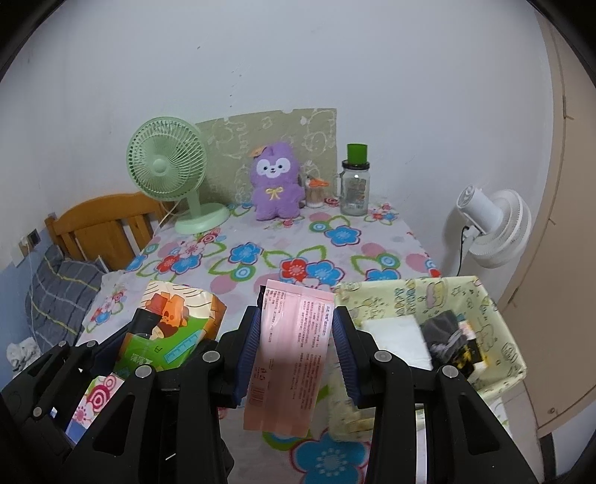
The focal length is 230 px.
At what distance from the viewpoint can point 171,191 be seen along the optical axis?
1.577 feet

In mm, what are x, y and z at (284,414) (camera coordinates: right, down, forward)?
(-6, 86, 102)

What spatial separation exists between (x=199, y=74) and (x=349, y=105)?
458 mm

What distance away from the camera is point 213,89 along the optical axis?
514 mm

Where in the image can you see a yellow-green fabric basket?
(499, 327)

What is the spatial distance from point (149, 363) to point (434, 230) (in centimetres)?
92.4

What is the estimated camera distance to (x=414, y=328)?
0.220 m

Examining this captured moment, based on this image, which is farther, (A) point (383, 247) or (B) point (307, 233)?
(B) point (307, 233)

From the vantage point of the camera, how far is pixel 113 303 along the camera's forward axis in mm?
367

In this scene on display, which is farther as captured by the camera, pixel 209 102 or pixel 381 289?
pixel 209 102

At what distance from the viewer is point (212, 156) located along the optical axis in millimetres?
639

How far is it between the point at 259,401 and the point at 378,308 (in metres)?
0.193

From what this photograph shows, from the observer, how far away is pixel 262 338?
0.115m

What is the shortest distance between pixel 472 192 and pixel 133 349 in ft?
2.636

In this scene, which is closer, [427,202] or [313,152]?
[313,152]

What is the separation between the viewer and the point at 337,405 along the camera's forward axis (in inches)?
5.61

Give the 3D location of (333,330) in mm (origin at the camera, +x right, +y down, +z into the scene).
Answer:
(20, 39, 115)

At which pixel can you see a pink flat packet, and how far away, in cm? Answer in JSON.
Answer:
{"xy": [291, 353], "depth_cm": 11.2}

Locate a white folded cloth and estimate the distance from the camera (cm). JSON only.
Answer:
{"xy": [397, 335], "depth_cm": 21.4}

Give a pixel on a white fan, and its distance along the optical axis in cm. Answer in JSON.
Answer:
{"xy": [491, 231], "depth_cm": 53.5}

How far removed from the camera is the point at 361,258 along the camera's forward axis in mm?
441
